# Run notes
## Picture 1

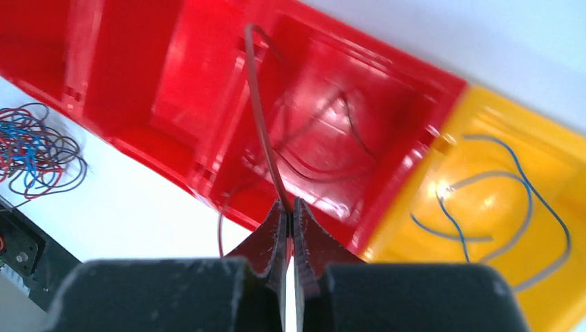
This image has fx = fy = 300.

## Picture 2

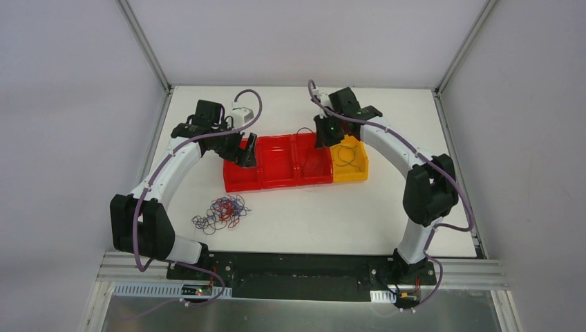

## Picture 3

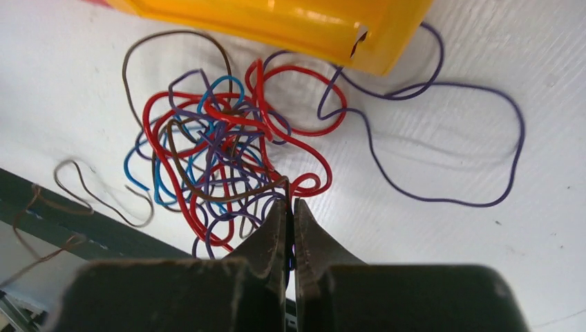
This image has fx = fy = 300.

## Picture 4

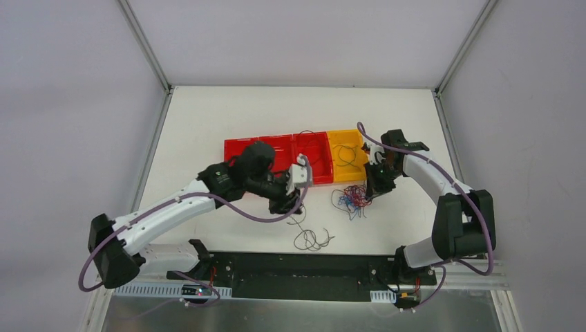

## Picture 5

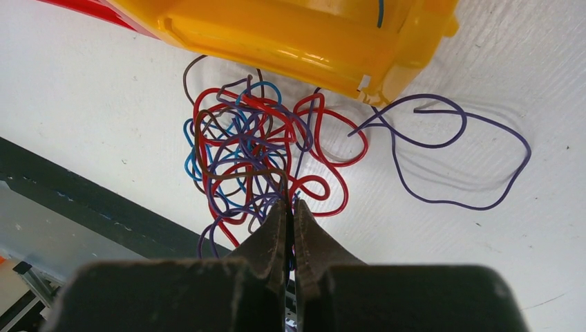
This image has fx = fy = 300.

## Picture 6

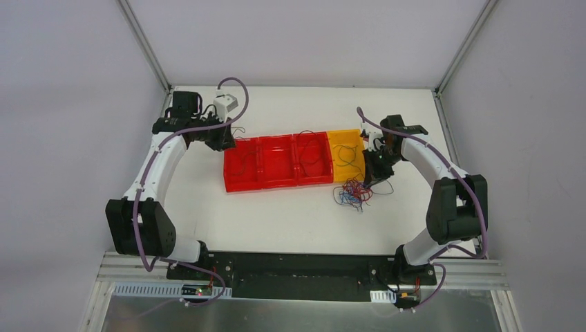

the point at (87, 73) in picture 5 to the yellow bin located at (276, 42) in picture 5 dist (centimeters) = 20.0
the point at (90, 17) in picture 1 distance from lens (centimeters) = 20.3
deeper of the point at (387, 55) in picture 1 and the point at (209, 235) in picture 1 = point at (209, 235) in picture 1
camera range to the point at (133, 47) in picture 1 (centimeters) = 23.8
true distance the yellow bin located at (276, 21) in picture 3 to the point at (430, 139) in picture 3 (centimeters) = 10.1
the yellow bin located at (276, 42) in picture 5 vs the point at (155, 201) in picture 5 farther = point at (155, 201) in picture 5
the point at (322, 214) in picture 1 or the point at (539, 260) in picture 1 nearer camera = point at (539, 260) in picture 1
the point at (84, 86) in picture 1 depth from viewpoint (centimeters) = 21.9
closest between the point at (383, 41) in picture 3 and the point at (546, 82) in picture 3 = point at (383, 41) in picture 3
